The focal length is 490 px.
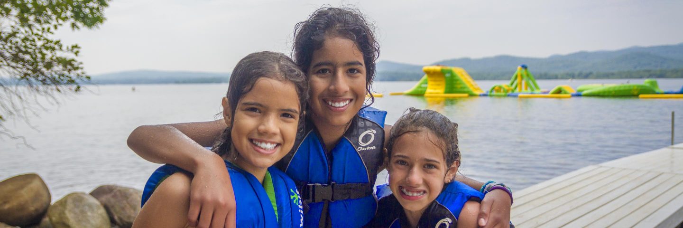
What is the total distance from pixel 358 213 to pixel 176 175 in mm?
1086

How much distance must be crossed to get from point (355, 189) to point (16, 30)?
366cm

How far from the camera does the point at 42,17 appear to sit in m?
4.47

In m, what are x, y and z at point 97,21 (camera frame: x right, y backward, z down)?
(-2.40, -4.86, -0.91)

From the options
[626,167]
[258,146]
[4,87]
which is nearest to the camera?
[258,146]

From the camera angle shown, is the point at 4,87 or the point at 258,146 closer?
the point at 258,146

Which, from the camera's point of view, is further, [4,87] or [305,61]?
[4,87]

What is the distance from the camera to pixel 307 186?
7.92ft

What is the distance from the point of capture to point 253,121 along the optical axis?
1854 mm

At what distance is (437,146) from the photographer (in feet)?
7.65

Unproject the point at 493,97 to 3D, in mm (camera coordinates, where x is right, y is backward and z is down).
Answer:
(9821, -31875, -1057)

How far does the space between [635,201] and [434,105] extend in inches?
817

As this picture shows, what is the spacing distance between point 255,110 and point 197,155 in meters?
0.27

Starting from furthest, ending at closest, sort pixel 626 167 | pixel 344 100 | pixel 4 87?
pixel 626 167 > pixel 4 87 > pixel 344 100

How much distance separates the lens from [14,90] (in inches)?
181

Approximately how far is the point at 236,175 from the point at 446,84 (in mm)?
32000

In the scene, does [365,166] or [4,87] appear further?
[4,87]

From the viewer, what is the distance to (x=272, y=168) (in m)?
2.16

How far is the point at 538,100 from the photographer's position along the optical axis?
28547mm

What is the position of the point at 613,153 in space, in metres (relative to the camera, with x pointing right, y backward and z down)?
(6.12, -11.10, 0.89)

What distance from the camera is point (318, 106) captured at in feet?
7.41

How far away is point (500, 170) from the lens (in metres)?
9.14

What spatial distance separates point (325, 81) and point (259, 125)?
0.48 m
